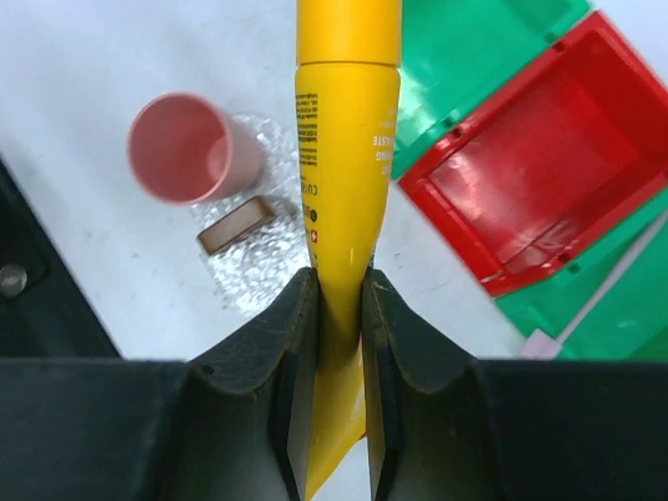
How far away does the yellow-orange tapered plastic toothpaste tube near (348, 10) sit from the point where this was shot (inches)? I'd estimate 4.7 inches.
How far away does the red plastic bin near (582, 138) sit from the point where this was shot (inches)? I'd estimate 15.8 inches.
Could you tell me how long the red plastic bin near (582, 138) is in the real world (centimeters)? Maybe 17.7 centimeters.
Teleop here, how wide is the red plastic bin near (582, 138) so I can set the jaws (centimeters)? I'd say 12.0 centimeters.
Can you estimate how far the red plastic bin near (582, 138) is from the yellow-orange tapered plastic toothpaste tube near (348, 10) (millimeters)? ~340 millimeters
